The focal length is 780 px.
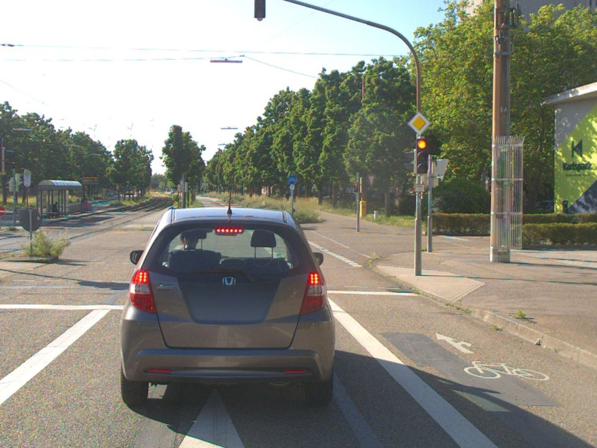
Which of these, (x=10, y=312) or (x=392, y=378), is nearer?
(x=392, y=378)

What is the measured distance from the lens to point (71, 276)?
17.1 meters

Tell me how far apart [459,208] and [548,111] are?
1490cm

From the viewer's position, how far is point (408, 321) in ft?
37.1

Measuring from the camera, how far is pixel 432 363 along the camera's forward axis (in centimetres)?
823

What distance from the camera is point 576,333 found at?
31.8ft

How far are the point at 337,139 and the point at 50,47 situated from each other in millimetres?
45856

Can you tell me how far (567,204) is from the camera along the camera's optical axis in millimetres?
52939

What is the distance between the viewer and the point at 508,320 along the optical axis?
439 inches

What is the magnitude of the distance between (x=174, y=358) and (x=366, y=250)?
23611 mm

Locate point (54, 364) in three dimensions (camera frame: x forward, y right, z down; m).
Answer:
(7.55, -2.38, 1.31)

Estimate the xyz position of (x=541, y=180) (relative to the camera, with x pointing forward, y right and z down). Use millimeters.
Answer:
(64731, 19680, -3400)

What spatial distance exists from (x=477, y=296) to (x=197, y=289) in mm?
9751

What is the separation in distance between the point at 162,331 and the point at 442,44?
186ft

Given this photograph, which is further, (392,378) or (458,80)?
(458,80)

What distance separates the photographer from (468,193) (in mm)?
52749

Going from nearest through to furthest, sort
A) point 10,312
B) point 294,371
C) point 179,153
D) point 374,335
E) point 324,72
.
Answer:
point 294,371, point 374,335, point 10,312, point 179,153, point 324,72

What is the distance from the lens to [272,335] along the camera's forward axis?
18.7 feet

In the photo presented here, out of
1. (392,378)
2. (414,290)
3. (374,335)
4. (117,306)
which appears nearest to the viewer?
(392,378)

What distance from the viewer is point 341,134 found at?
66073mm

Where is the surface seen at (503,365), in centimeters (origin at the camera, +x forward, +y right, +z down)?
(819, 209, 138)

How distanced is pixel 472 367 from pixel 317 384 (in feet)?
8.31

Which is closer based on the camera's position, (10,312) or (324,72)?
(10,312)
